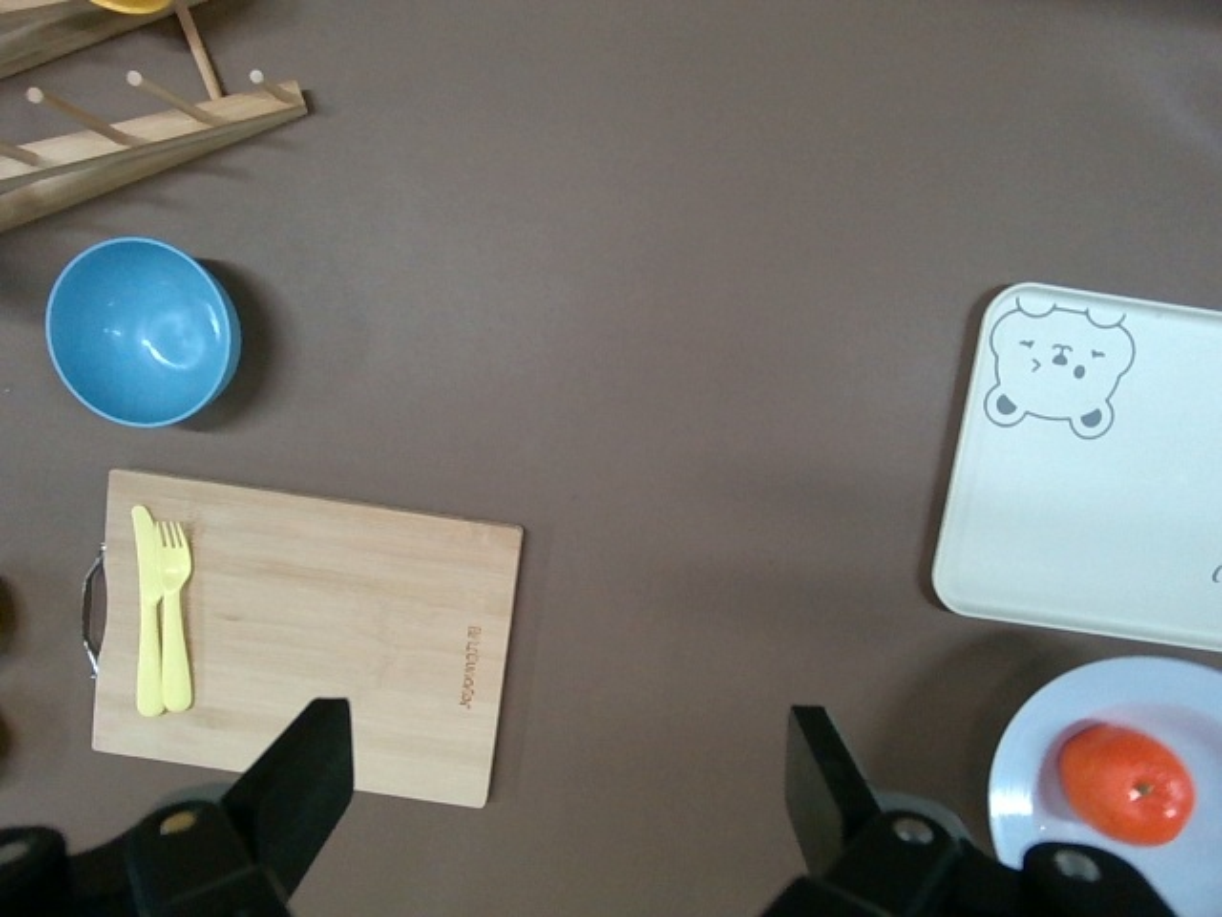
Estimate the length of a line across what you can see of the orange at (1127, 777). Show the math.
Real size ≈ 8.7 cm
Endpoints: (1100, 832), (1149, 735)
Size in pixels = √((1149 − 1100)² + (832 − 735)²) = 109 px
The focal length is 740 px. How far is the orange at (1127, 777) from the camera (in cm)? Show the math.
Depth = focal length × real size / size in pixels = 740 × 8.7 / 109 = 59.1 cm
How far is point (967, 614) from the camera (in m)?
0.596
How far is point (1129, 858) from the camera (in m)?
0.621
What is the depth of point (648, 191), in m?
0.567
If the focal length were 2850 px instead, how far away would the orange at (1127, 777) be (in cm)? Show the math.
Depth = focal length × real size / size in pixels = 2850 × 8.7 / 109 = 227.5 cm
